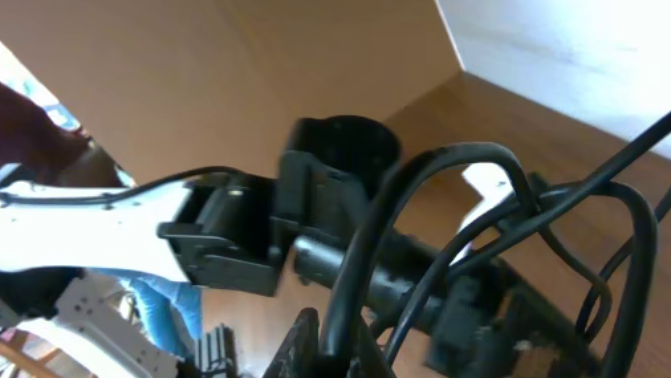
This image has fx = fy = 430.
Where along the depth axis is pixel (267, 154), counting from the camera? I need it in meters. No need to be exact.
In this image, the depth of pixel (267, 154) is roughly 1.05 meters.
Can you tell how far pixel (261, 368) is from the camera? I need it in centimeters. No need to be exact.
Relative to the camera, pixel (261, 368) sits at a depth of 71 centimeters.
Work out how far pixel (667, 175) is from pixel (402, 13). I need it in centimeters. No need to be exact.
The direct distance between pixel (667, 175) and pixel (402, 13) works out to 63 centimeters.
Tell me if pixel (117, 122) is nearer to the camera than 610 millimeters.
no
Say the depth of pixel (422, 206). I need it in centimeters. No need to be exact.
Measured from the camera, pixel (422, 206) is 80 centimeters away.
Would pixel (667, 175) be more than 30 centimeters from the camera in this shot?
yes
